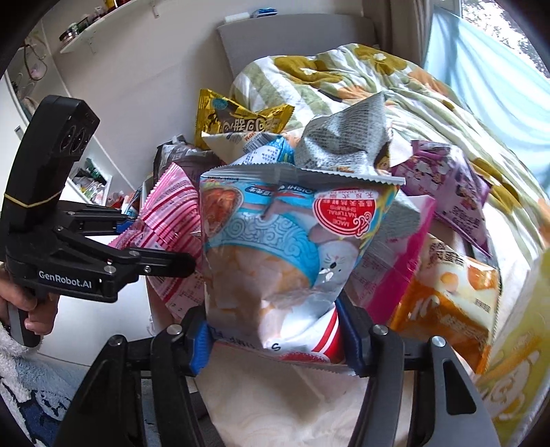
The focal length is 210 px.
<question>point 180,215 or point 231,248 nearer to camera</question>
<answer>point 231,248</answer>
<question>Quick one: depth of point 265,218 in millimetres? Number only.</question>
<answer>77</answer>
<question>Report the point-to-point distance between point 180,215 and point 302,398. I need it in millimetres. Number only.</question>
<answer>173</answer>
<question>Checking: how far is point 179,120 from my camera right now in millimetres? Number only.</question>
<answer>1038</answer>
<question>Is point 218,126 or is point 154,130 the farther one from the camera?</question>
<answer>point 154,130</answer>
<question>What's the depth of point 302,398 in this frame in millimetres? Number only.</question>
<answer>128</answer>
